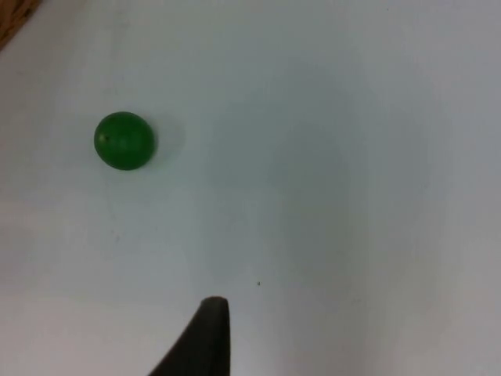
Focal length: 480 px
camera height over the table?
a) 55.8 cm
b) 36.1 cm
b) 36.1 cm
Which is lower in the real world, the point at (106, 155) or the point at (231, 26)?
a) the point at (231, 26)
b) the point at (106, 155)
a) the point at (231, 26)
